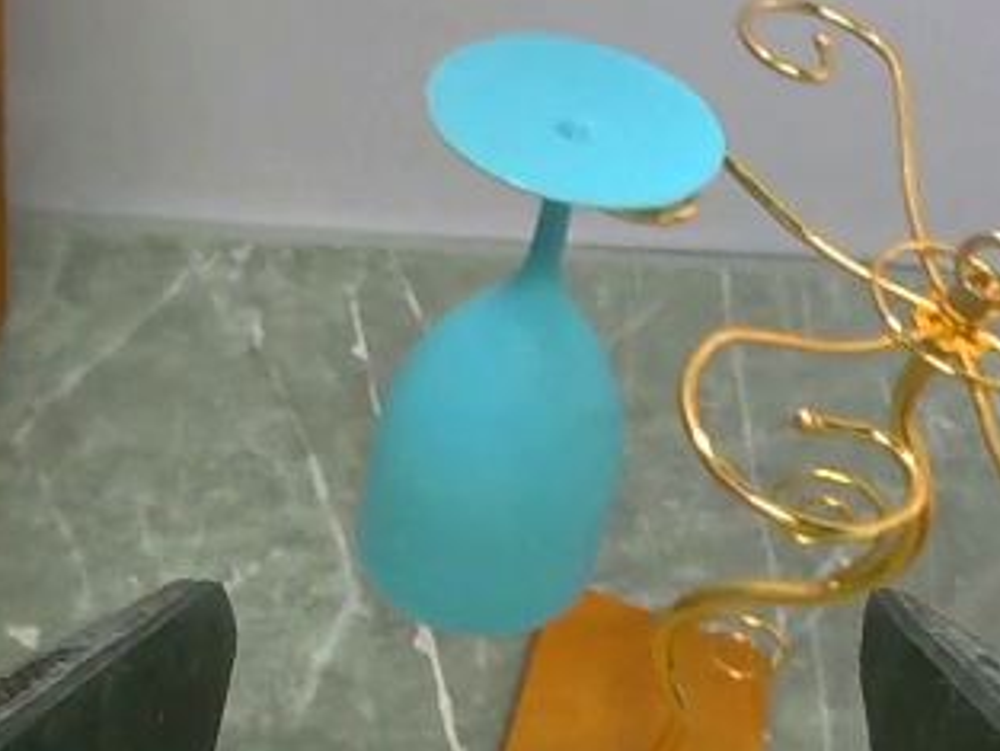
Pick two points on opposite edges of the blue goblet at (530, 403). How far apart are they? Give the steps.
Actual size ≈ 17.9 cm
Edges: (494, 631), (588, 47)
Size in pixels = sqrt((588 - 494)^2 + (631 - 47)^2) = 592 px
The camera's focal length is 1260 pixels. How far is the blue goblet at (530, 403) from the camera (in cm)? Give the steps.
Distance = focal length * actual size / size in pixels = 1260 * 17.9 / 592 = 38.1 cm
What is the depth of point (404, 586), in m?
0.40
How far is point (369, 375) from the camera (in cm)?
70.8
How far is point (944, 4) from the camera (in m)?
0.78
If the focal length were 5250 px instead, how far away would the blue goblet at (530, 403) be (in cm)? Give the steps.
Distance = focal length * actual size / size in pixels = 5250 * 17.9 / 592 = 158.7 cm
